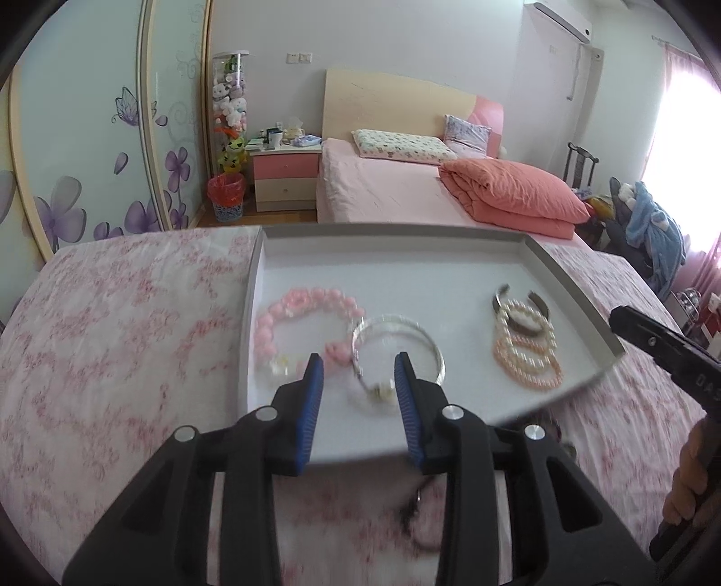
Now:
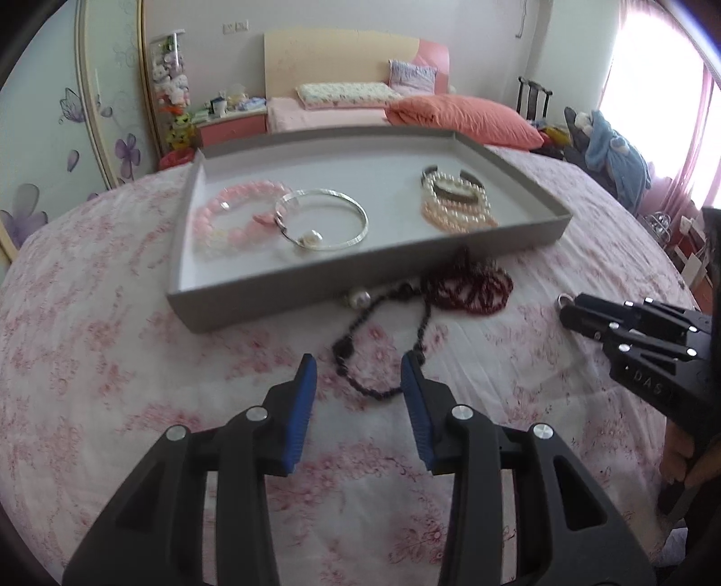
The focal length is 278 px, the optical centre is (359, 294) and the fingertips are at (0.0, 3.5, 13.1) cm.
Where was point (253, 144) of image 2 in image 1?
[320, 231]
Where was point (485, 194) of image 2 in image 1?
[552, 330]
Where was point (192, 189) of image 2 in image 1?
[253, 278]
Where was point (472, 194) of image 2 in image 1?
[540, 327]
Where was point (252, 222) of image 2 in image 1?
[323, 354]
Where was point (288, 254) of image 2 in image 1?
[361, 400]
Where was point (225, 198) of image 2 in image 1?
[290, 304]
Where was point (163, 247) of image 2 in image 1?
[216, 349]
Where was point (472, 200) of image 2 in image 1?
[539, 335]
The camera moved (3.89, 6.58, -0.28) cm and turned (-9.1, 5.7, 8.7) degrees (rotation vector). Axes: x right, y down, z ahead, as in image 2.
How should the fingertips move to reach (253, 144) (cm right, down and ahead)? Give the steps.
In image 1: (320, 231)
Lens distortion: too large to triangulate
Depth ≈ 24.8 cm
Right of the camera ≈ -11.2 cm
Down from the camera ≈ -15.8 cm
From the fingertips = (right, down, depth) - fingertips = (-11.2, -15.8, 24.8) - (0.0, 3.5, 13.1) = (-11.2, -19.3, 11.7) cm
Between the fingers? no
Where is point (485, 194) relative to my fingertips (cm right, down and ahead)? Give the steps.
In image 1: (552, 330)
Lens distortion: too large to triangulate
Depth ≈ 22.9 cm
Right of the camera ≈ 11.8 cm
Down from the camera ≈ -9.3 cm
From the fingertips = (right, down, depth) - fingertips = (11.8, -9.3, 22.9) - (0.0, 3.5, 13.1) = (11.8, -12.8, 9.8) cm
Between the fingers? no
